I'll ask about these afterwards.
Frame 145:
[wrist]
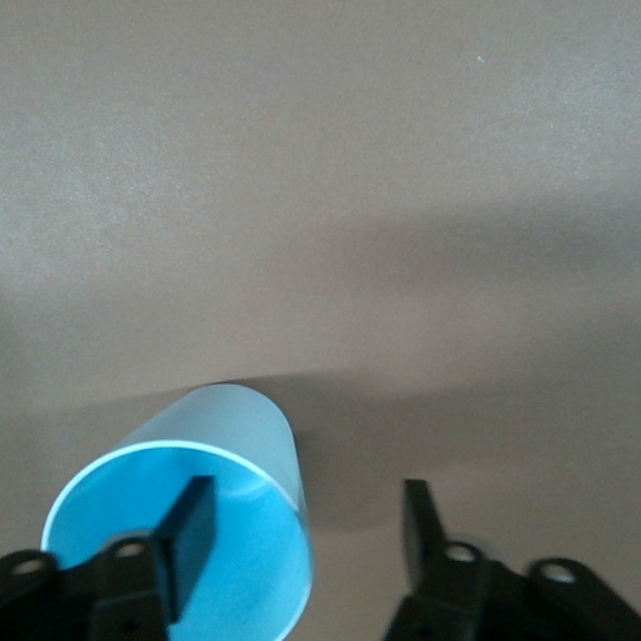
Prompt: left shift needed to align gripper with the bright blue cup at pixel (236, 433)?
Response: yep

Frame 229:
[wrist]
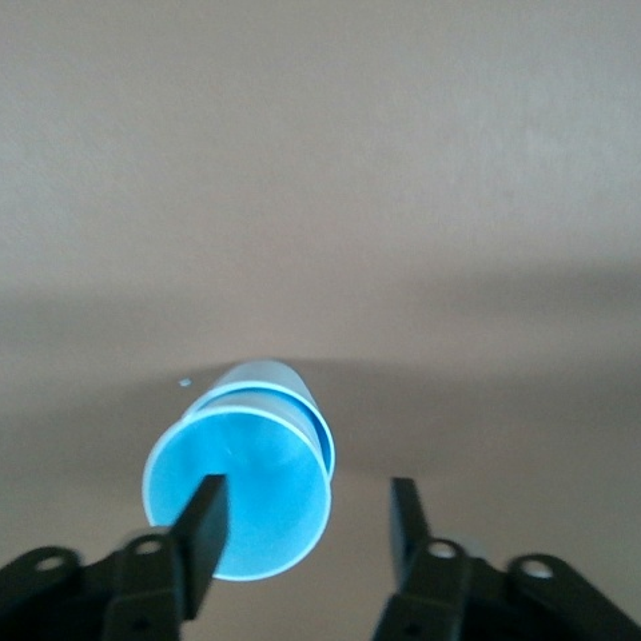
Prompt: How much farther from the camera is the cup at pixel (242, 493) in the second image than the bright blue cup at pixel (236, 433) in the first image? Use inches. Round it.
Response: 4

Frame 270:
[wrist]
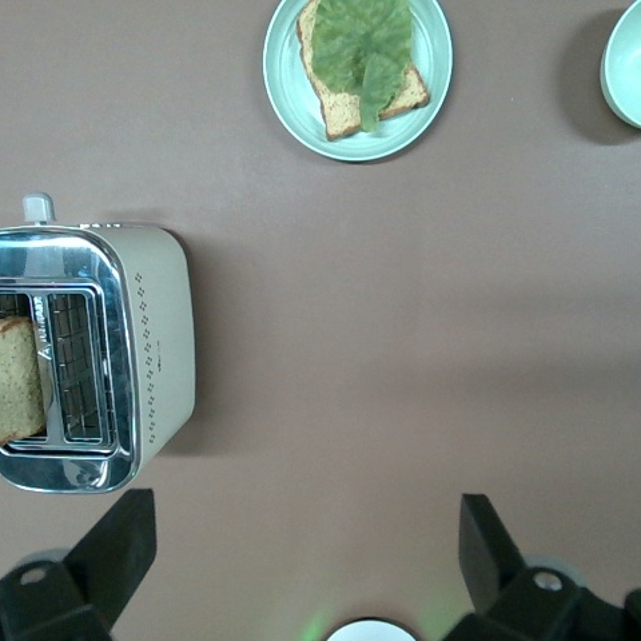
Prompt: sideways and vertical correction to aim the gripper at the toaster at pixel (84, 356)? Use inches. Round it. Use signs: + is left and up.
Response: +9, +0

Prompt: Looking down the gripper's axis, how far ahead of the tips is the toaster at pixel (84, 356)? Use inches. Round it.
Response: 12

